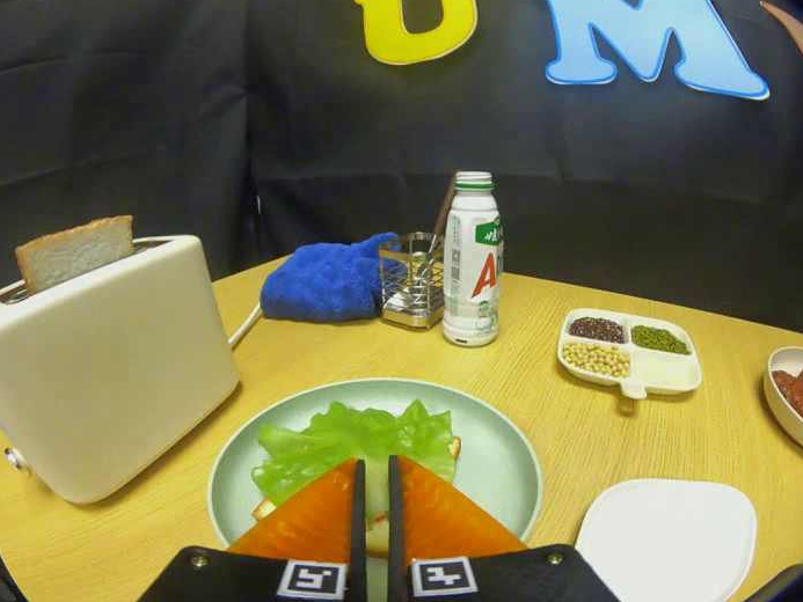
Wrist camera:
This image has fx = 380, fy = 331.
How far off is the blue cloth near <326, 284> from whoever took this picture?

51.0 cm

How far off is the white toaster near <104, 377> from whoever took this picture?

19.8 cm

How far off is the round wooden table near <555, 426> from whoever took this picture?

28.5 cm

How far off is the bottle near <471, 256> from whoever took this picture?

37.5 cm

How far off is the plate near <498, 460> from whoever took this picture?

24.1 cm

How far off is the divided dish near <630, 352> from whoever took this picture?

34.7 cm

